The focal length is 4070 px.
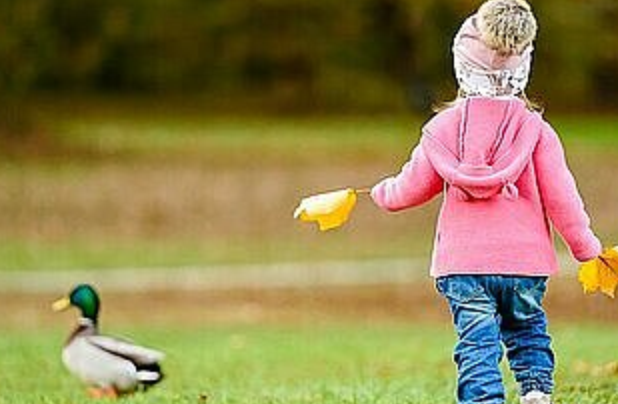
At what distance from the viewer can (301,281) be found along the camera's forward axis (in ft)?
127

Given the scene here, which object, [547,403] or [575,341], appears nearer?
[547,403]

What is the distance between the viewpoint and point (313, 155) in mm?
64133

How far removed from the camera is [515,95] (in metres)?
14.4

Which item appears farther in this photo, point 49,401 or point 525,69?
point 49,401

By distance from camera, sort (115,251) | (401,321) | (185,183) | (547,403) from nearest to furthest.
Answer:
(547,403) → (401,321) → (115,251) → (185,183)

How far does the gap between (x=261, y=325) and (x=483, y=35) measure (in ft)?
58.4

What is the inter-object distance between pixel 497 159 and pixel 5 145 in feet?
146

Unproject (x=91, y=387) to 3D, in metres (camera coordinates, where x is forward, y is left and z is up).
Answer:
(19.07, 1.02, -0.87)

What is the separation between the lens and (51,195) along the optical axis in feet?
167

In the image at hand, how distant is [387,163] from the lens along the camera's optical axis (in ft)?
201

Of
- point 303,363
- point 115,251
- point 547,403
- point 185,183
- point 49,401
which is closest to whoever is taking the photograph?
point 547,403

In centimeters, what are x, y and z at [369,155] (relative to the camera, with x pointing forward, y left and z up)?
(6372, -94, 74)

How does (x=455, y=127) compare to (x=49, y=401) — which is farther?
(x=49, y=401)

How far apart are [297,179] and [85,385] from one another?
37.2 m

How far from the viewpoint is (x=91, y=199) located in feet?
166

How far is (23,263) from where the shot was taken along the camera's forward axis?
41.7 m

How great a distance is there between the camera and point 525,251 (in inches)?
561

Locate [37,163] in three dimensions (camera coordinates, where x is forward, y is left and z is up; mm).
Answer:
(56295, 3760, 539)

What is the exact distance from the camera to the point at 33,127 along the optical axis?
6187 cm

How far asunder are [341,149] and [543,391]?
51844 mm

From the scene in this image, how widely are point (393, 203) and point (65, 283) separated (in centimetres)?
2408

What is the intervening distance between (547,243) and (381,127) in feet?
207
